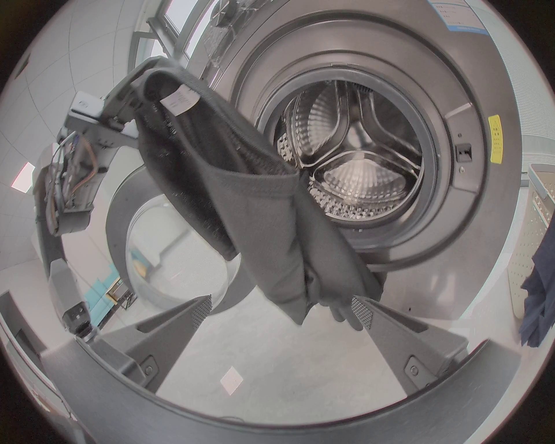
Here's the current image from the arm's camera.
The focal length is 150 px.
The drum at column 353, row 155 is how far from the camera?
about 43.3 cm

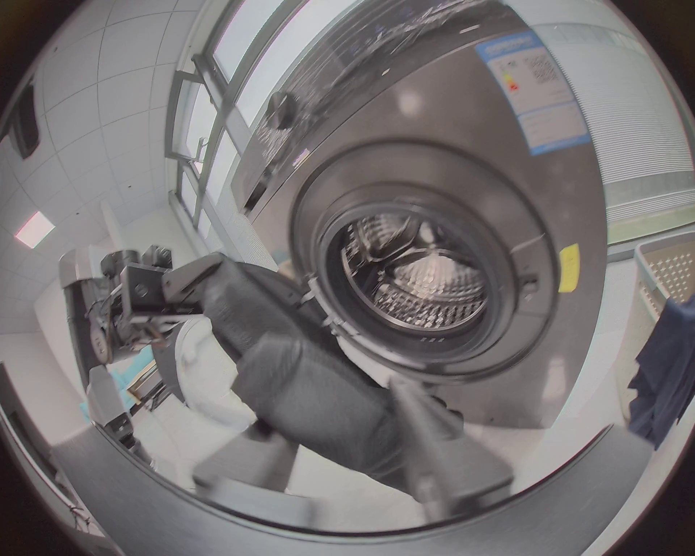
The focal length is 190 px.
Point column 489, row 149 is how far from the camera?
about 12.0 cm

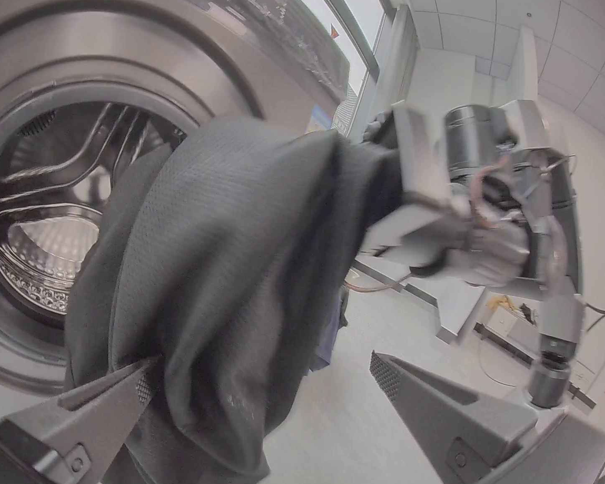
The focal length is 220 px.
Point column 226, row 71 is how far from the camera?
about 17.9 cm

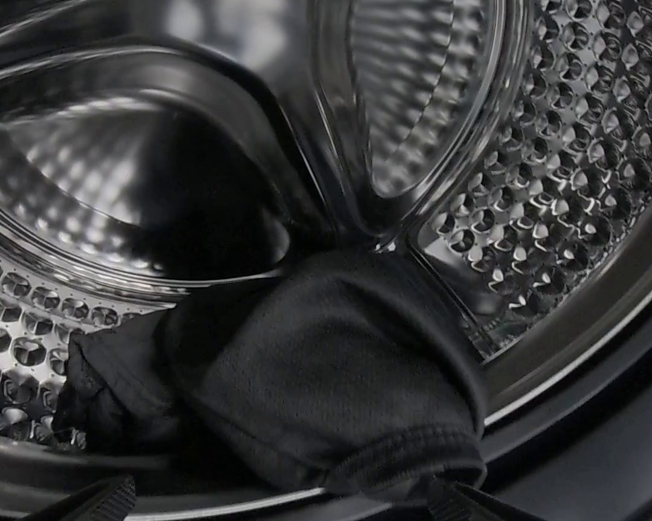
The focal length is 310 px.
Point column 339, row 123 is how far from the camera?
about 23.8 cm

